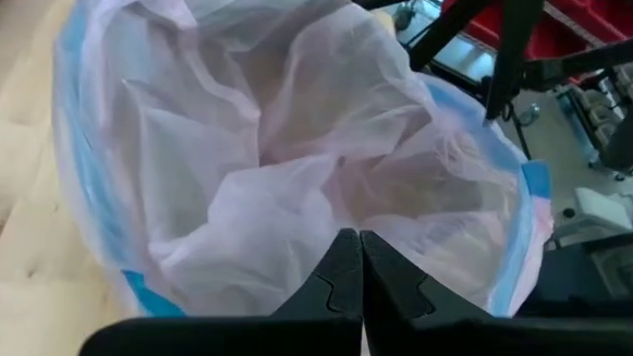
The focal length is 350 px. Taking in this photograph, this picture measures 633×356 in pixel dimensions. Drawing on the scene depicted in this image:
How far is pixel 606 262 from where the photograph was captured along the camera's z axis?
1123 mm

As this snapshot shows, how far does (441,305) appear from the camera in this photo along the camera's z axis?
0.060 m

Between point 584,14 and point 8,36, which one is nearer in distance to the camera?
point 8,36

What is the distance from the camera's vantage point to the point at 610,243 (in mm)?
1136

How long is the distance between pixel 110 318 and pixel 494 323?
0.351 m

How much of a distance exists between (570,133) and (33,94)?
3.528m

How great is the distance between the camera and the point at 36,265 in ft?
0.986

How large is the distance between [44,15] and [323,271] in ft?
1.634

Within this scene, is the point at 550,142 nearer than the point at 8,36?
No

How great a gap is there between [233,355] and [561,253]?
1369 millimetres

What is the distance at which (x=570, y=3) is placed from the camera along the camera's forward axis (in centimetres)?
179.9

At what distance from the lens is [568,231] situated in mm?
1193

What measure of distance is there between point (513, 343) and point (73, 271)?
1.196 feet

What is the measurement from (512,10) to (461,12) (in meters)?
0.501

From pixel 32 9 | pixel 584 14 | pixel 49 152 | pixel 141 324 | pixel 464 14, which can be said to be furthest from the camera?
pixel 584 14

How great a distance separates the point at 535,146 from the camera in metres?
2.443

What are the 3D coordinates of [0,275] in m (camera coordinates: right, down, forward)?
(-0.250, 0.078, 0.287)

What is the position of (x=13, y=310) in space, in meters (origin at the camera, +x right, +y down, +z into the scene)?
(-0.236, 0.104, 0.281)

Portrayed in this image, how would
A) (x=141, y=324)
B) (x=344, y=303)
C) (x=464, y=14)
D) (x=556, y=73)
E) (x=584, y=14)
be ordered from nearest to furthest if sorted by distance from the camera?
(x=141, y=324)
(x=344, y=303)
(x=464, y=14)
(x=556, y=73)
(x=584, y=14)

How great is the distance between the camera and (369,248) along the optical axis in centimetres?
9.0

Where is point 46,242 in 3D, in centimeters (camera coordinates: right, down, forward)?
(-23.3, 5.6, 31.1)

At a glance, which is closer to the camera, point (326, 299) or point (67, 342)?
point (326, 299)

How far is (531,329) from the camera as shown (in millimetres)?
34
